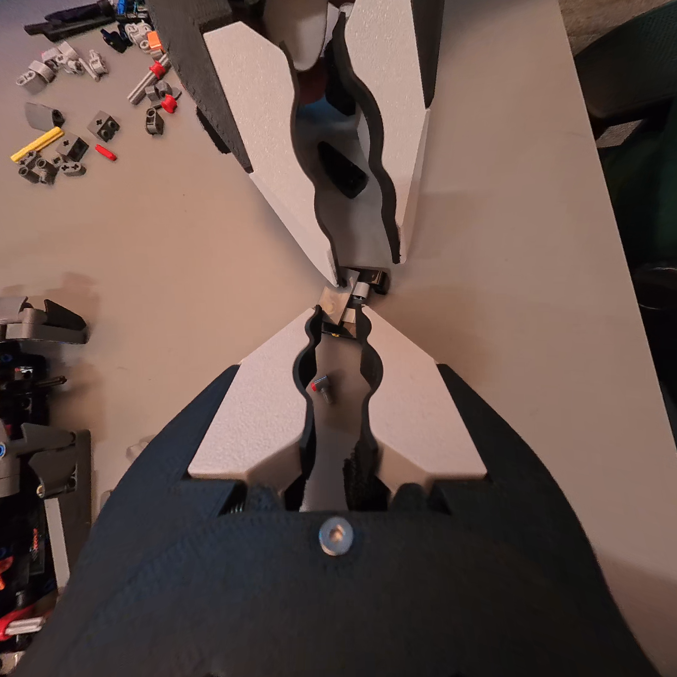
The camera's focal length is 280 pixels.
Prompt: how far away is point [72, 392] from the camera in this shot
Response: 17.2 centimetres

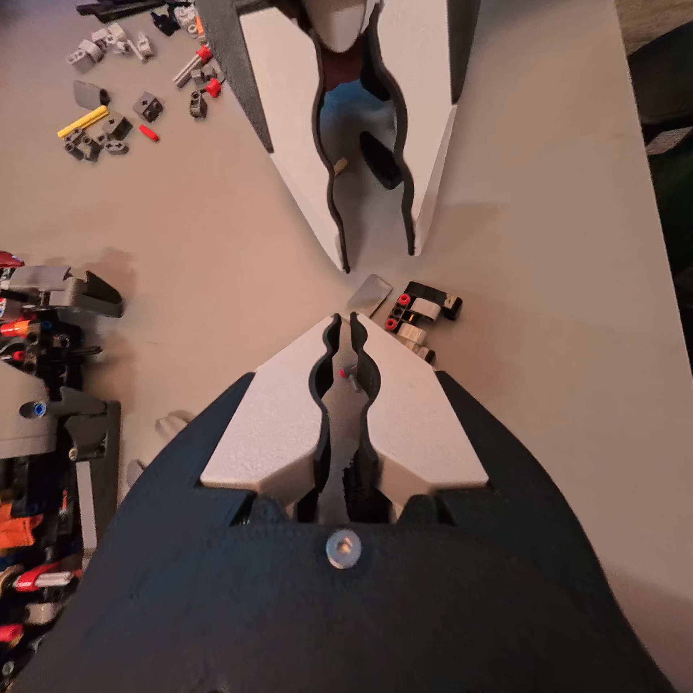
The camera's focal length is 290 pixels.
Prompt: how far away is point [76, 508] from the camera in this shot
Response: 15.8 centimetres

